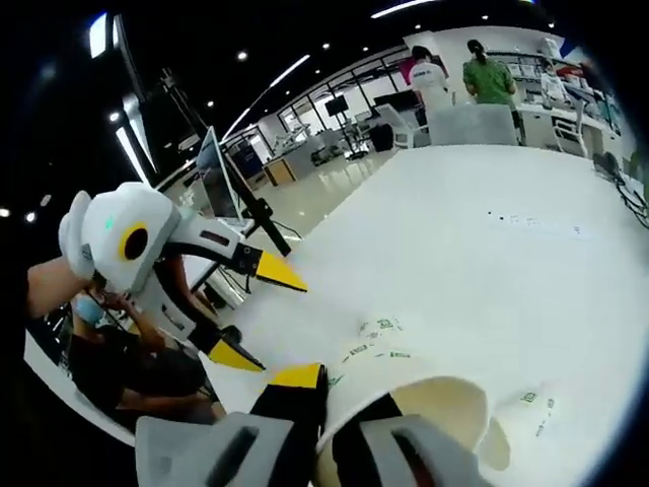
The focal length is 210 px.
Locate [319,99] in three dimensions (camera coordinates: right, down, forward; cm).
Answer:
(-17.1, -442.5, 467.3)

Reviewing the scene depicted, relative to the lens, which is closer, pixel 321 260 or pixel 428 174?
pixel 321 260

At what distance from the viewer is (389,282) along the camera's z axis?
362 mm

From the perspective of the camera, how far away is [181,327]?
0.142m

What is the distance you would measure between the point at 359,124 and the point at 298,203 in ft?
8.256

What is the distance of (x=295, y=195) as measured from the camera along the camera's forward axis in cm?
385.6

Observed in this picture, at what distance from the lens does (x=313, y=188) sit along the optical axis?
371.9cm

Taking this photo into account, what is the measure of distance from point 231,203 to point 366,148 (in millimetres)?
4507

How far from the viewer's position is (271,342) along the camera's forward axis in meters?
0.374

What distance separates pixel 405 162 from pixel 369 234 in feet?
1.627

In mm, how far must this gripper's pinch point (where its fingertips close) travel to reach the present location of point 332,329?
222

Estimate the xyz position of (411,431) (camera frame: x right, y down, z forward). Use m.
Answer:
(0.026, 0.053, 0.045)

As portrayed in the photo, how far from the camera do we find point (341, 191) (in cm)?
297.3

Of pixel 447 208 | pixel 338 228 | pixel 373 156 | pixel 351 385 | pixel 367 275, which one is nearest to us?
pixel 351 385

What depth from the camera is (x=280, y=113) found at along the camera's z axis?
5330 millimetres

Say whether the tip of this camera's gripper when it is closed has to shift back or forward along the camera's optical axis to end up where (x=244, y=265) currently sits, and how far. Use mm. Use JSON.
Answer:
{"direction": "forward", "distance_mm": 39}

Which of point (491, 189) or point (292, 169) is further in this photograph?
point (292, 169)

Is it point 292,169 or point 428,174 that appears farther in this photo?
point 292,169

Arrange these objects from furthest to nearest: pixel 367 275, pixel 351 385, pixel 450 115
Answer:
pixel 450 115 → pixel 367 275 → pixel 351 385

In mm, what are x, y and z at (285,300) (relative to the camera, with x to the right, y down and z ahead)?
(-89, 90, 453)

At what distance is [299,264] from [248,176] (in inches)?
231.98

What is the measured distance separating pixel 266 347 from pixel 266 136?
656.1cm

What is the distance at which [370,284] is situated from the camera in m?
0.379

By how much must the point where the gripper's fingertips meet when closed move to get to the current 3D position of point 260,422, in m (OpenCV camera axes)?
(-0.032, -0.004, -0.077)

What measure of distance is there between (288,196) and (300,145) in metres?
1.488

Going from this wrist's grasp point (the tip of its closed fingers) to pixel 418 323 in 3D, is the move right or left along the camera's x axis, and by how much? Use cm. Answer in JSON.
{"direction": "right", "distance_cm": 12.2}

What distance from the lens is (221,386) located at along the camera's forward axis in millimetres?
331
